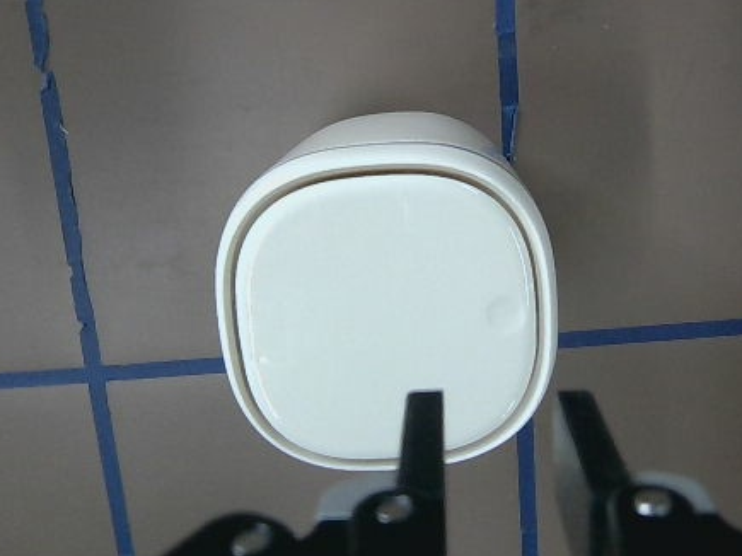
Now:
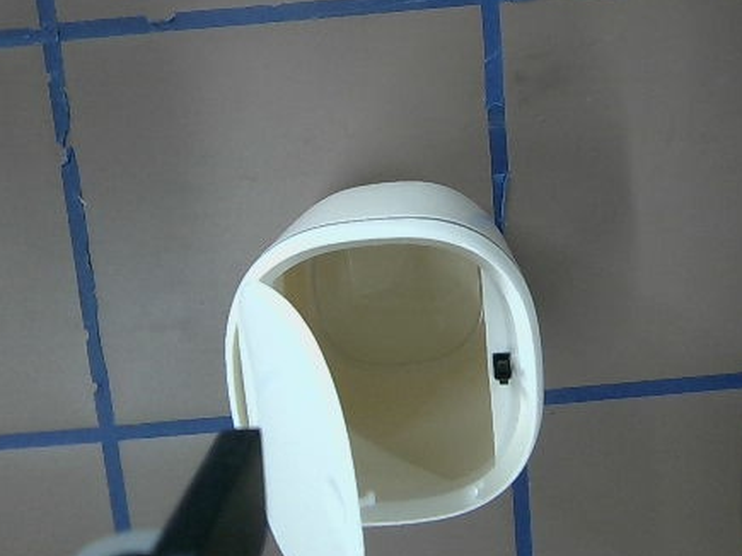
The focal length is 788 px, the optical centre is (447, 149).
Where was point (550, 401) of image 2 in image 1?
[562, 344]
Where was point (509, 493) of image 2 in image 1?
[515, 441]
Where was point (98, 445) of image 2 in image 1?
[84, 386]
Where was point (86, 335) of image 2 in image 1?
[69, 271]
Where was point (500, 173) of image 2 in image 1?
[510, 105]
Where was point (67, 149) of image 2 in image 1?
[46, 74]
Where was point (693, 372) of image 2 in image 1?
[707, 317]
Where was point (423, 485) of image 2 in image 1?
hidden
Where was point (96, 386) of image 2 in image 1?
[81, 325]
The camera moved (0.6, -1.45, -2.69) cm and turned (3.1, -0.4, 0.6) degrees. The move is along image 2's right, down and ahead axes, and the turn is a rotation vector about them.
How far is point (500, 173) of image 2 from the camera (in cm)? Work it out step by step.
Same point in image 1: (510, 105)
Lens distortion: small
With the camera's turn undone = (510, 105) rotated by (-3.1, 0.4, -0.6) degrees = (515, 147)
Disparity in y = 147 − 173 = -26 px
Pixels from centre = 147 − 149 = -2 px
Depth = (focal length × move down − pixels from centre × move ahead) ÷ disparity = (788 × (-1.45) − (-2) × (-2.69)) ÷ (-26) = (-1142.6 − 5.38) ÷ (-26) = -1147.98 ÷ (-26) = 44.2 cm
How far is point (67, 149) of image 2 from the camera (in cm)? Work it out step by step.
Same point in image 1: (46, 74)
Lens distortion: small
With the camera's turn undone = (46, 74) rotated by (-3.1, 0.4, -0.6) degrees = (54, 121)
Disparity in y = 121 − 149 = -28 px
Pixels from centre = 121 − 149 = -28 px
Depth = (focal length × move down − pixels from centre × move ahead) ÷ disparity = (788 × (-1.45) − (-28) × (-2.69)) ÷ (-28) = (-1142.6 − 75.32) ÷ (-28) = -1217.92 ÷ (-28) = 43.5 cm
